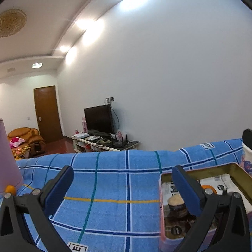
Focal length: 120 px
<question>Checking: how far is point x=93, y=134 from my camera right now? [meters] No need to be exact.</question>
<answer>2.12 meters</answer>
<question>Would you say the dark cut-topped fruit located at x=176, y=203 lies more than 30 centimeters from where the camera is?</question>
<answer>no</answer>
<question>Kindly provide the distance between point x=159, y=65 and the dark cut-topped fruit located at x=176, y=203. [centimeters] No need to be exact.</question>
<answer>133 centimeters</answer>
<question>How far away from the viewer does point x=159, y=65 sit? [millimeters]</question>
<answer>1164 millimeters</answer>
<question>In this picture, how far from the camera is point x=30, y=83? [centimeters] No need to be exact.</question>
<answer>302 centimeters</answer>
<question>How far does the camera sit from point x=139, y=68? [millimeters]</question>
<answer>1354 millimeters</answer>
